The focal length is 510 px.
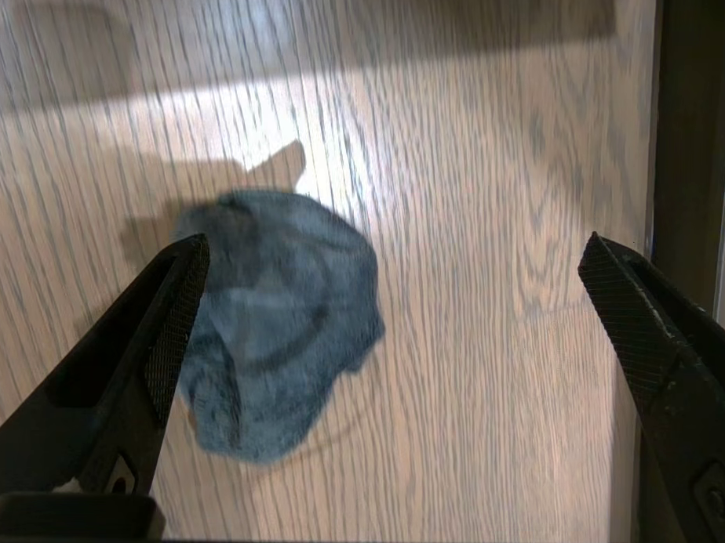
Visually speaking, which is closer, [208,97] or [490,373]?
[208,97]

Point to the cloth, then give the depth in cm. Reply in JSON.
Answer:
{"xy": [278, 320], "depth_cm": 25.3}

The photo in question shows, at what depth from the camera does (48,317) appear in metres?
0.271

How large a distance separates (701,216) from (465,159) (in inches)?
6.42

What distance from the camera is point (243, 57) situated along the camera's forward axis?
276 mm

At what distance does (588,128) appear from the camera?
362 mm

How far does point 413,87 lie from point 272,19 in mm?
92

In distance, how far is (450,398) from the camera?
0.373m

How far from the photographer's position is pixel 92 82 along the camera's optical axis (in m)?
0.254

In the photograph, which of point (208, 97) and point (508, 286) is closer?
point (208, 97)

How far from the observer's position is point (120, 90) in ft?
0.849

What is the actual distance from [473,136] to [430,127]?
32 millimetres

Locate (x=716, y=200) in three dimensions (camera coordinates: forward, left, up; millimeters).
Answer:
(323, -226, 46)

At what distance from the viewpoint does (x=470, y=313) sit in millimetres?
361

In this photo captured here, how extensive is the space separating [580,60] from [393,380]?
255mm

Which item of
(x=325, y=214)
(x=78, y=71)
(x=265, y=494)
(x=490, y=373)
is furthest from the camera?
(x=490, y=373)

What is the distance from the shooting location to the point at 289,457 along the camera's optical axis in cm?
34.0

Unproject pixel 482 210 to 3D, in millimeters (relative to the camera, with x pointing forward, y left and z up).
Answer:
(347, -80, 42)
